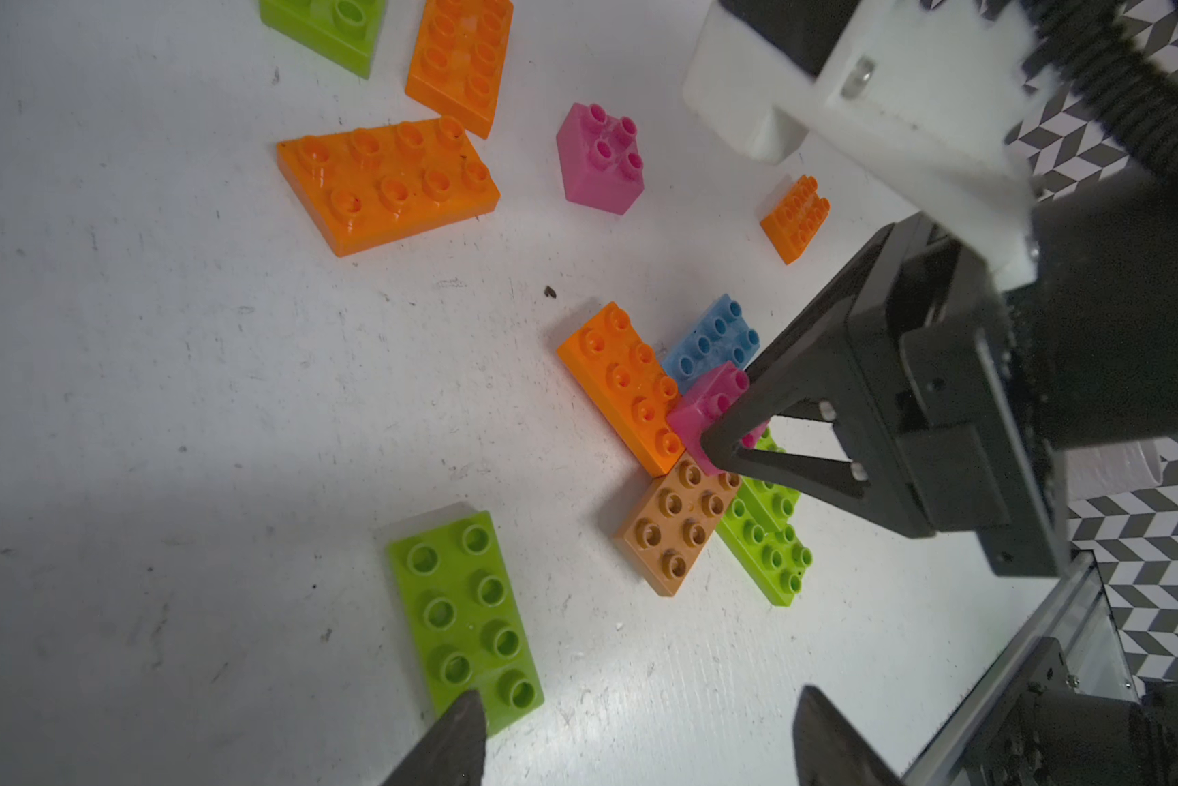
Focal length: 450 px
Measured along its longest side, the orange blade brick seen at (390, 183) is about 6.4 centimeters.
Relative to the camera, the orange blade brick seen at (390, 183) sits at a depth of 15.3 centimeters.
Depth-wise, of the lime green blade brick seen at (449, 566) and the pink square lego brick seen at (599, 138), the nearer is the lime green blade brick.
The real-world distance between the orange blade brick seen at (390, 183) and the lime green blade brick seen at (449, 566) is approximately 12.1 centimeters.
